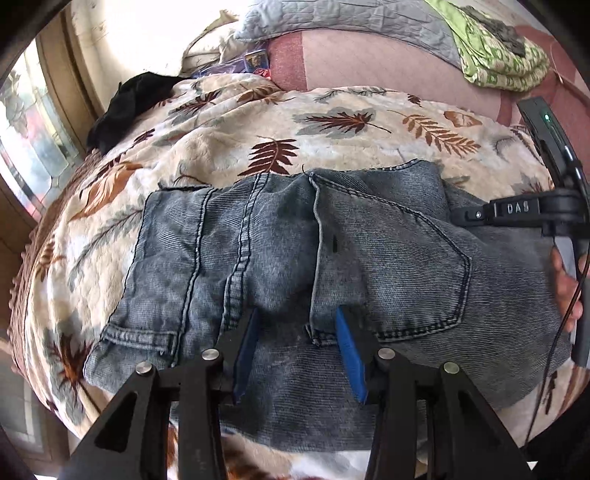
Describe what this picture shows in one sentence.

Black gripper jaws reach toward a folded pair of faded dark denim jeans or shorts lying on a leaf-patterned blanket, with another handheld device and part of a hand at the right.

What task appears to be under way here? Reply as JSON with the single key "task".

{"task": "folding or handling a denim garment with grippers"}

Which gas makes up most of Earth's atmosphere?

Nitrogen makes up about 78 percent of Earth's atmosphere.

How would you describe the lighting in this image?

The scene is well lit, with the denim and blanket clearly visible and bright patches near the upper left.

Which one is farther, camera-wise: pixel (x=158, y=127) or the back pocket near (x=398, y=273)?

Pixel (x=158, y=127).

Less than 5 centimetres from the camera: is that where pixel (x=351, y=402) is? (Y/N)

N.

